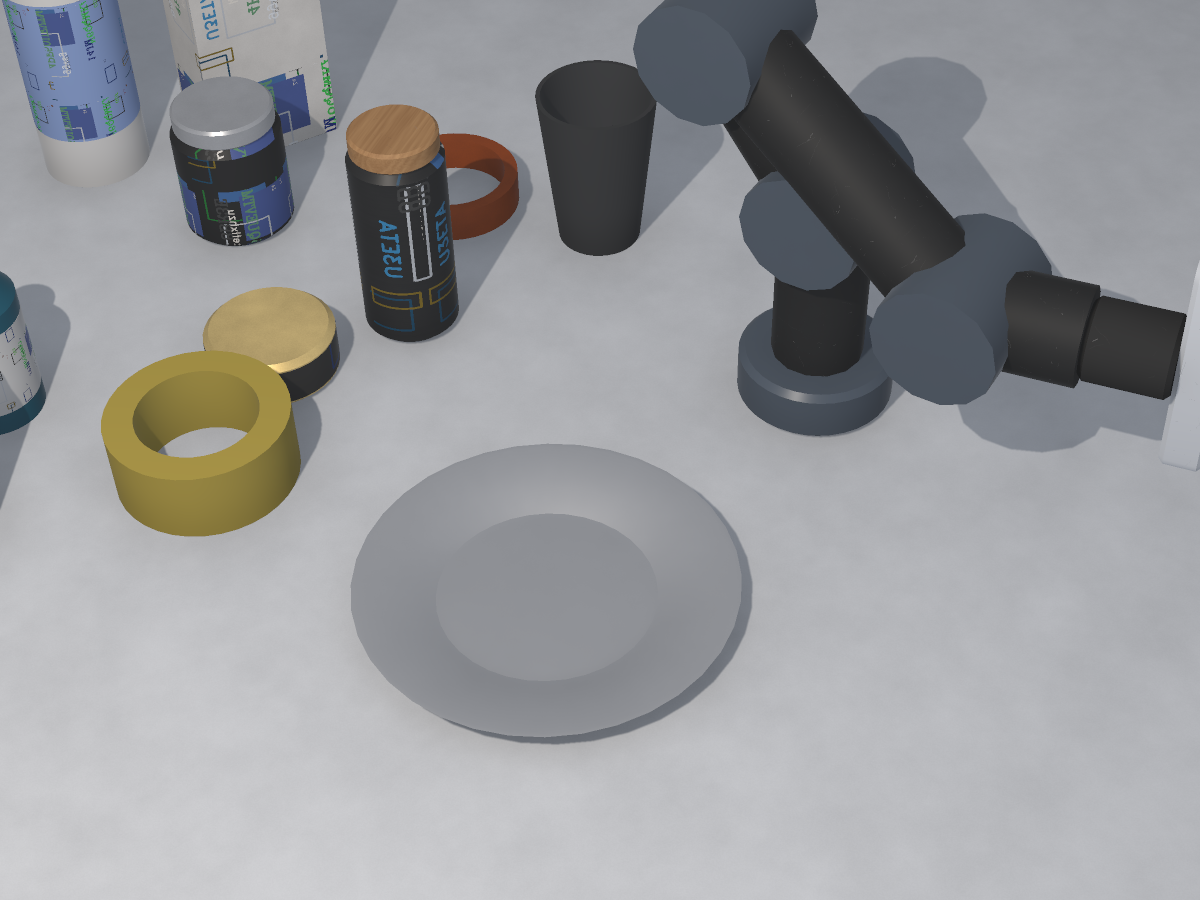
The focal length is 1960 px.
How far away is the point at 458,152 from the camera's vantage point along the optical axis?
1424mm

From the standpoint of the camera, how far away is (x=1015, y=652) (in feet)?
3.605

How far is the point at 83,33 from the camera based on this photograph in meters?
1.342

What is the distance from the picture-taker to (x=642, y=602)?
44.30 inches

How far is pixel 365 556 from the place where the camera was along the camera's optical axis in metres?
1.139

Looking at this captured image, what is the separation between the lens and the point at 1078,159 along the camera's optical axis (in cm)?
142.7

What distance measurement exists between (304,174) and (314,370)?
0.241 metres

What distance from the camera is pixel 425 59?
1.536 meters

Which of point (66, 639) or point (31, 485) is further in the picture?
point (31, 485)

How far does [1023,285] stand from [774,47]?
0.623ft

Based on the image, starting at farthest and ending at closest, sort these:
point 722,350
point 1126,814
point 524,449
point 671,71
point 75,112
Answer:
point 75,112, point 722,350, point 524,449, point 671,71, point 1126,814

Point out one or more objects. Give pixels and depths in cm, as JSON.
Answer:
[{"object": "jar", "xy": [402, 222], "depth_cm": 122.0}]

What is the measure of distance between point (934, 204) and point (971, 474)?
0.635ft

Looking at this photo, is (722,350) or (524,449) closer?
(524,449)

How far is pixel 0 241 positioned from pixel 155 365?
24.3cm

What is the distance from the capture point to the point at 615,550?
115.4 centimetres

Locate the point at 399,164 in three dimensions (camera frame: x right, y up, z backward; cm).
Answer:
(-12.2, 17.3, -119.3)

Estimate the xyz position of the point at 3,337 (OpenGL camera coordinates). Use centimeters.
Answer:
(-36.4, 6.9, -119.8)
